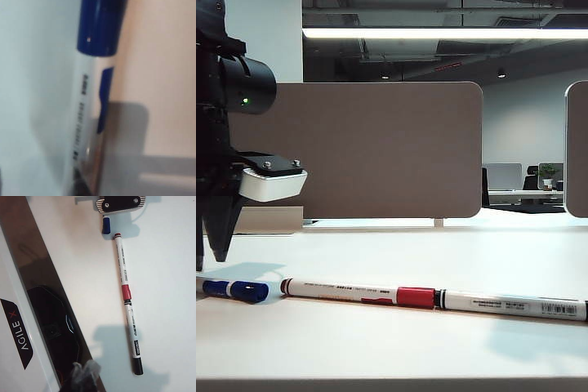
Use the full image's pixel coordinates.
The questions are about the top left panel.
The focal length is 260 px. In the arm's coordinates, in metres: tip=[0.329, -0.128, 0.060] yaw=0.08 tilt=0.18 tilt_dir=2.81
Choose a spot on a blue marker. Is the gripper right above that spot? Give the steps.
Blue marker: pixel (100, 57)
Going straight down, the gripper lands at: (51, 130)
Error right in the picture ≈ 0.019 m
Error up in the picture ≈ 0.042 m
Picture right, in the arm's axes = (cos(yaw), sin(yaw)) = (cos(0.08), sin(0.08)) = (0.997, 0.080)
Picture up, in the arm's axes = (-sin(yaw), cos(yaw)) = (-0.080, 0.997)
Move = error right × picture right + error up × picture up = 0.019 × (0.997, 0.080) + 0.042 × (-0.080, 0.997) = (0.016, 0.043) m
Goal = tip + move = (0.329, -0.128) + (0.016, 0.043) = (0.345, -0.085) m
Distance to move = √(0.016² + 0.043²) = 0.046 m
Lined up (within 0.02 m)? 0.046 ≥ 0.02, so no
